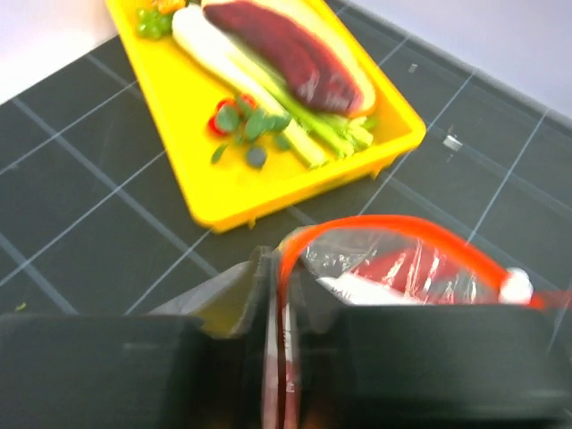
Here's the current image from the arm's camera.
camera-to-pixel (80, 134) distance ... 39.8 cm.
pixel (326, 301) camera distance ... 9.0 cm.
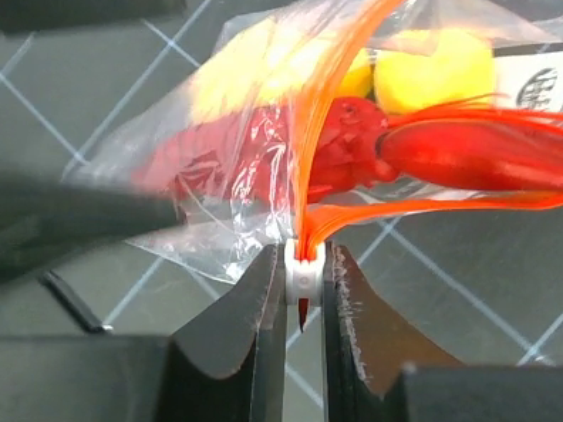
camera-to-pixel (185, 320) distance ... 38.0 cm.
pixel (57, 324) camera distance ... 40.6 cm.
